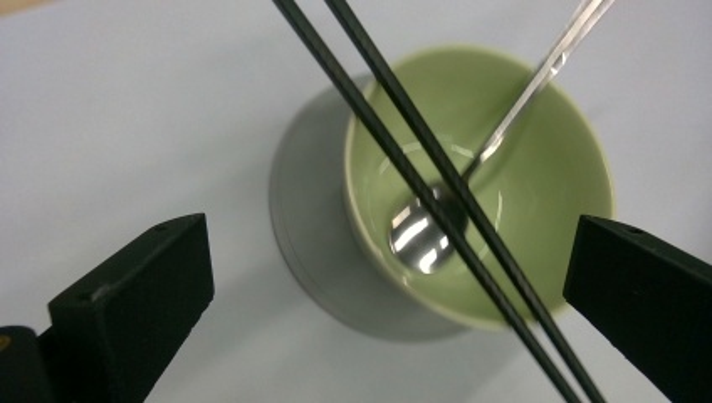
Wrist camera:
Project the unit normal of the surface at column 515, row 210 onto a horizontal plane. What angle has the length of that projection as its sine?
57 degrees
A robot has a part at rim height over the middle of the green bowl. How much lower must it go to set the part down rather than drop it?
0.055 metres
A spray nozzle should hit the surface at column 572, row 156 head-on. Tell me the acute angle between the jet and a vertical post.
77 degrees
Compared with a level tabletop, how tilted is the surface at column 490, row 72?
73 degrees
